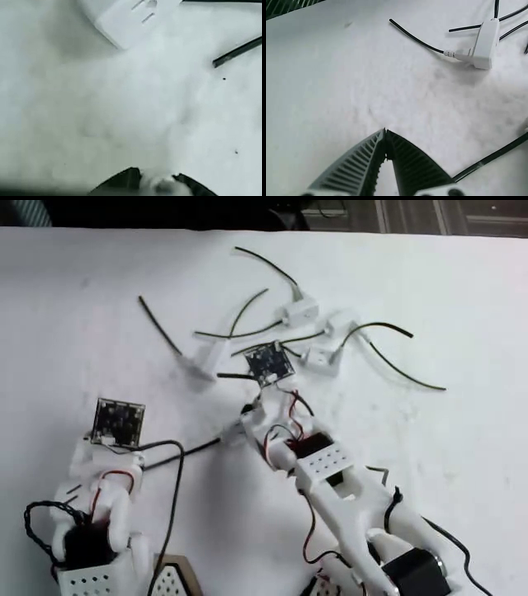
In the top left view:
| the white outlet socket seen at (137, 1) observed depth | 16 cm |
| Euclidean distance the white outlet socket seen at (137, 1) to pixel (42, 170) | 9 cm |
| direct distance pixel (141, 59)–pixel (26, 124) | 6 cm |
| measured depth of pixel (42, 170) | 17 cm |
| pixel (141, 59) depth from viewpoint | 18 cm |
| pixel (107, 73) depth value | 18 cm |
